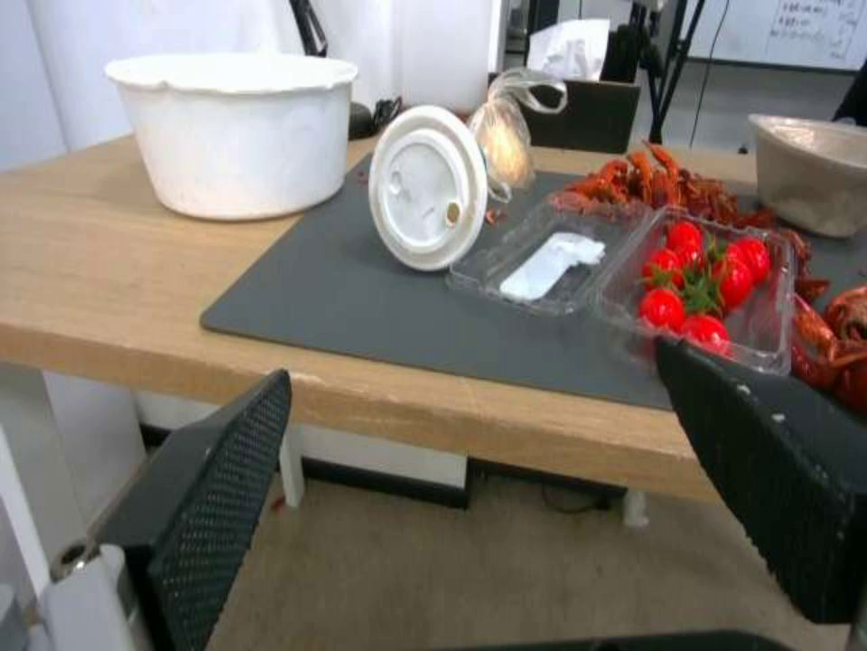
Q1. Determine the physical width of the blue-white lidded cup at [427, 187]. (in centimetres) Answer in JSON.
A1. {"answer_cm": 8.9}

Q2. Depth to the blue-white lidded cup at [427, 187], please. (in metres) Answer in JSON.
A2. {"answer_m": 0.317}

